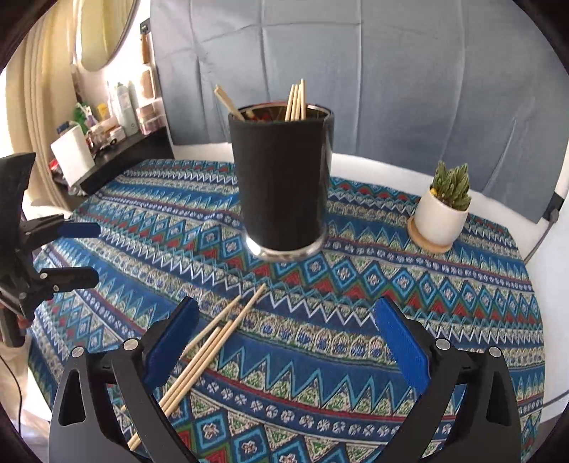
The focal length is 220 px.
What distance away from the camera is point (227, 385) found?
0.16 m

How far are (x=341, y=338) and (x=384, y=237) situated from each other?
15.9cm

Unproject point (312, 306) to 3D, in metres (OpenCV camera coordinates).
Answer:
(0.030, 0.071, 0.217)

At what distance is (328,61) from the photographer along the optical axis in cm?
32.2

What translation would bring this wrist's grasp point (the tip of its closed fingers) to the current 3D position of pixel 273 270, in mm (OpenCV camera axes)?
(-13, 3, 125)

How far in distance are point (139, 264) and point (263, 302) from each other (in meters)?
0.19

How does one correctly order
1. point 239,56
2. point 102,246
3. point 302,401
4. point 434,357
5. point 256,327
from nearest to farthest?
point 434,357 < point 302,401 < point 256,327 < point 102,246 < point 239,56

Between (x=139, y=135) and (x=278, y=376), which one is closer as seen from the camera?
(x=278, y=376)

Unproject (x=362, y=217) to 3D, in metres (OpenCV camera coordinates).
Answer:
(0.120, -0.030, 0.319)

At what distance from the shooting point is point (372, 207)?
0.33 meters

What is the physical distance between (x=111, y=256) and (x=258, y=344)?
0.908ft

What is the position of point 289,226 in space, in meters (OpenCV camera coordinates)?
(0.006, -0.011, 0.235)

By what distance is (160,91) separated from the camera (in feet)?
1.62

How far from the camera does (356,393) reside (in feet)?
0.49

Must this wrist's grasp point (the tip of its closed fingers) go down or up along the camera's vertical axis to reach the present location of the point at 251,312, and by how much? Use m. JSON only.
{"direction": "down", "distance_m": 0.041}

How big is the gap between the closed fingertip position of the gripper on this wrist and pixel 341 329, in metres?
0.10

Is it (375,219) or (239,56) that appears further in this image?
(239,56)

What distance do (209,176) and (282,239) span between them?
0.26 metres

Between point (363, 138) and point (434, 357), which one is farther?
point (363, 138)

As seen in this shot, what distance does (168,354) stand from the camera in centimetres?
7.0

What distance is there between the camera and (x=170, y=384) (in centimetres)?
15.4

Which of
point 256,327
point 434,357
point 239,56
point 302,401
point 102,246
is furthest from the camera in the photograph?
point 239,56

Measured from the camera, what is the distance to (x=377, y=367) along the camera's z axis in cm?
16.5

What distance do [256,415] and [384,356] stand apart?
130mm

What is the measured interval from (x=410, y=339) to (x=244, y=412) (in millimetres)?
157

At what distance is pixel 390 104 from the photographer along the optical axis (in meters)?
0.34

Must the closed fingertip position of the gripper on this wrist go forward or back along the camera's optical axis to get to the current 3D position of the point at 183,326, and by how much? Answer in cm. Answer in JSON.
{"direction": "back", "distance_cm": 4.3}
